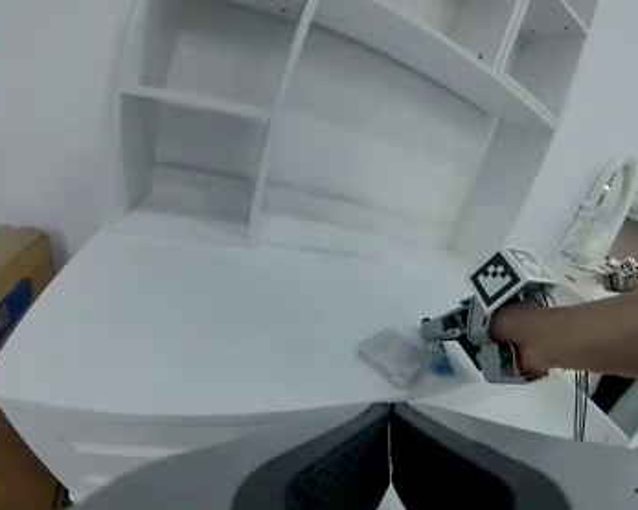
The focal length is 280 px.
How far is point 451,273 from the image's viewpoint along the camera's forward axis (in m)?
0.729

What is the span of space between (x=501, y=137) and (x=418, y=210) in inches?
15.25

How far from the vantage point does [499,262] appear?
0.283m

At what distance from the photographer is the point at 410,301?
1.732 ft

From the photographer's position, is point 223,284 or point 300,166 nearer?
point 223,284

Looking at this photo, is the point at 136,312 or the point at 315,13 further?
the point at 315,13

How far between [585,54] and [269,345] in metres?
1.074

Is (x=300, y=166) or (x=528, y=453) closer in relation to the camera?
(x=528, y=453)

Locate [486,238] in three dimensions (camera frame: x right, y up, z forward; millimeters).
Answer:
(542, 60, 800)

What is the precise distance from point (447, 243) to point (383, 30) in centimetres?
72.4

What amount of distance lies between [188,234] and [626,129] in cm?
213.8

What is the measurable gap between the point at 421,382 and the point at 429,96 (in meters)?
0.775

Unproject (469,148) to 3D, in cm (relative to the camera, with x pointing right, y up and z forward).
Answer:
(49.2, 37.2, 81.5)

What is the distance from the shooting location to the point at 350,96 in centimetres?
69.3

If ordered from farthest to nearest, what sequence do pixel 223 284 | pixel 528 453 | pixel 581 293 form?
pixel 581 293 > pixel 223 284 > pixel 528 453

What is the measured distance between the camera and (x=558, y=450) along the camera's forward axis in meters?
0.045

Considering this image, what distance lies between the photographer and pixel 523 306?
0.254m

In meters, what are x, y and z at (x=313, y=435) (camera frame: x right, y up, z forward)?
(-0.004, -0.054, 0.076)

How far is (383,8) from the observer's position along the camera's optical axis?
0.408 m

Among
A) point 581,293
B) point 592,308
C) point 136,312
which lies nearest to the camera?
point 592,308

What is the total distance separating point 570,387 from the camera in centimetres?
44.2

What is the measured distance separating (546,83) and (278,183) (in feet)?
2.811

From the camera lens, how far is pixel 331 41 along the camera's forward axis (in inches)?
24.36
